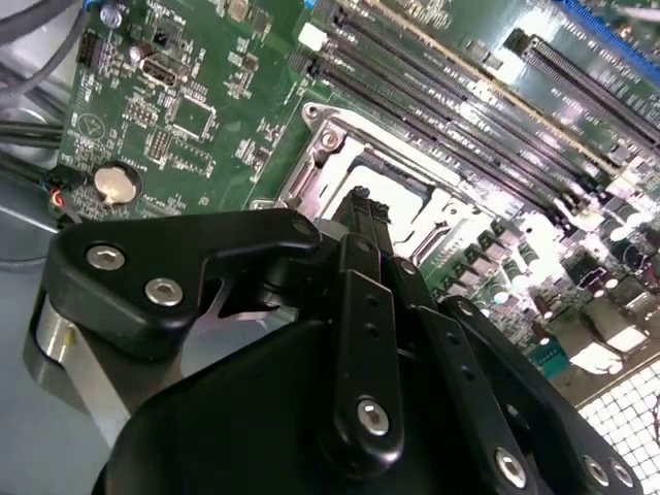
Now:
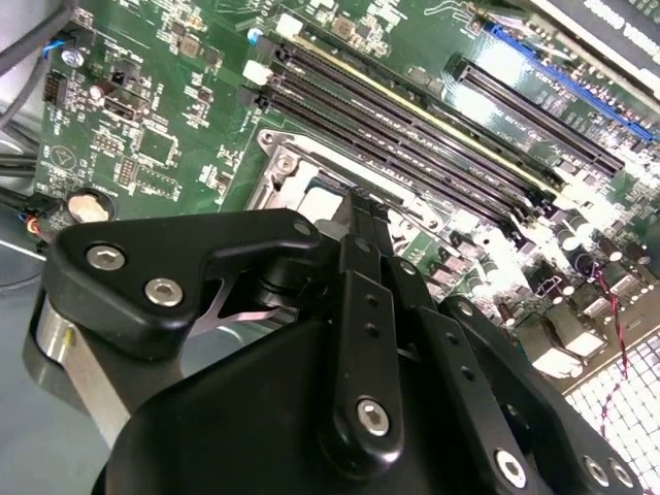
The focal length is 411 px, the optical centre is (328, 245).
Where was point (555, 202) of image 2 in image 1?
[607, 189]
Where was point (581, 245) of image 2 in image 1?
[626, 237]
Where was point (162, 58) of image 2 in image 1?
[207, 20]
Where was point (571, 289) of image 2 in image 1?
[615, 282]
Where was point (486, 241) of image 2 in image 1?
[529, 230]
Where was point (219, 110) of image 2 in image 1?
[263, 80]
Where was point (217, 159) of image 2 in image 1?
[256, 133]
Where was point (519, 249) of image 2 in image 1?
[567, 237]
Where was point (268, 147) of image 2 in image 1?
[312, 122]
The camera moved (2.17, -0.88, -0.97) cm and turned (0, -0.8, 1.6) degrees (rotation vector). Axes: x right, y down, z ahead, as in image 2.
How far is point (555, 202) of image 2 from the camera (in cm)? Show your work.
In image 1: (607, 189)
Lens distortion: small
With the camera's turn undone = (607, 189) rotated by (0, 0.8, -1.6) degrees = (614, 181)
Disparity in x = 614 − 555 = 59 px
Pixels from centre = 614 − 328 = 286 px
Depth = (focal length × move right − pixels from centre × move ahead) / disparity = (411 × 2.17 − 286 × (-0.97)) / 59 = (891.87 − (-277.42)) / 59 = 1169.29 / 59 = 19.8 cm
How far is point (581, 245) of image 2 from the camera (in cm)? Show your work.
In image 1: (626, 237)
Lens distortion: small
With the camera's turn undone = (626, 237) rotated by (0, 0.8, -1.6) degrees = (635, 228)
Disparity in x = 635 − 581 = 54 px
Pixels from centre = 635 − 328 = 307 px
Depth = (focal length × move right − pixels from centre × move ahead) / disparity = (411 × 2.17 − 307 × (-0.97)) / 54 = (891.87 − (-297.79)) / 54 = 1189.66 / 54 = 22.0 cm
